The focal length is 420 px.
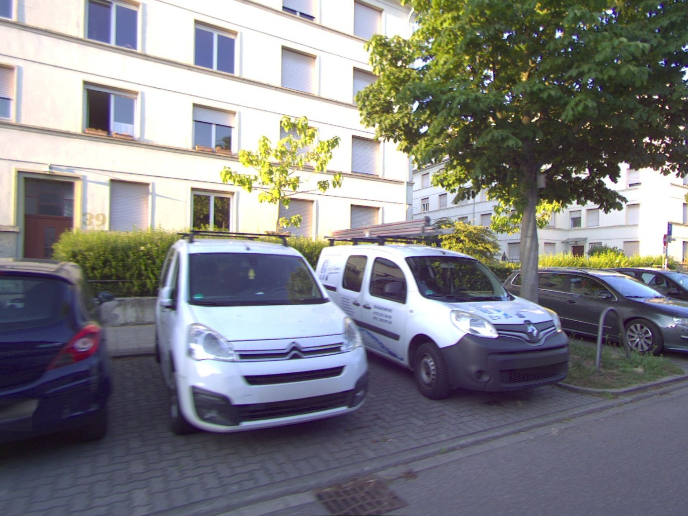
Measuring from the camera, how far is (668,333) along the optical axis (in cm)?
706

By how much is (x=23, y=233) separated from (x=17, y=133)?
2.98m

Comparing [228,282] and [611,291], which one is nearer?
[228,282]

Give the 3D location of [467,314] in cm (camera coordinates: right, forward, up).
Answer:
(135, 455, -60)

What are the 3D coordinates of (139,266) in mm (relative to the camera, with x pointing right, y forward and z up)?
(-4174, 8868, -169)

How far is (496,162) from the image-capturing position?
25.6 ft

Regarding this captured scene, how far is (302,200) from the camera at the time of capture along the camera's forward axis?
18303 mm

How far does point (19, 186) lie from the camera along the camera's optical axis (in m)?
13.7

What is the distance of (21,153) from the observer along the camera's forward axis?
44.6 ft

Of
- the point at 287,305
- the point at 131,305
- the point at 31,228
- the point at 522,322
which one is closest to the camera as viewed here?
the point at 287,305

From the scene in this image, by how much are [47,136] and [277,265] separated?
12424mm

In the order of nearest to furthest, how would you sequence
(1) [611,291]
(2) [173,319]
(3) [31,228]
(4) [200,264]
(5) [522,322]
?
(2) [173,319] → (5) [522,322] → (4) [200,264] → (1) [611,291] → (3) [31,228]

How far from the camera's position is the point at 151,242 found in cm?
907

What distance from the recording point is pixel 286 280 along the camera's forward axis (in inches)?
229

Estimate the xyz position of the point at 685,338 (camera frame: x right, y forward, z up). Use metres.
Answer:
(5.75, 6.89, -1.30)

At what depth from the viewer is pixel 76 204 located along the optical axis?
563 inches

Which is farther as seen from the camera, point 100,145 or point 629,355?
point 100,145

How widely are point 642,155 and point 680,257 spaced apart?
35531mm

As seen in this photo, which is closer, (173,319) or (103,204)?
(173,319)

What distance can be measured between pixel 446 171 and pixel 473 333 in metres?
5.17

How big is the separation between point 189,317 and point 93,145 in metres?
13.5

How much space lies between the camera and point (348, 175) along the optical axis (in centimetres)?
1914

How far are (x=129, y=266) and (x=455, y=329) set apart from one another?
704cm
